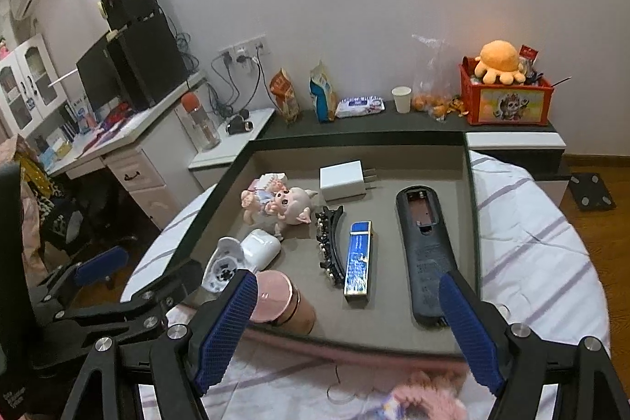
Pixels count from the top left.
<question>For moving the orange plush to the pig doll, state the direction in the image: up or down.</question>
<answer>Down</answer>
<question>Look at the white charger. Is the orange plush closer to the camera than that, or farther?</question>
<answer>Farther</answer>
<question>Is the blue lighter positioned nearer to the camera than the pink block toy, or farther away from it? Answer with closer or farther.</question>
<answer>Farther</answer>
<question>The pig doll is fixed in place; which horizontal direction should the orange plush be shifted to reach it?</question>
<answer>Left</answer>
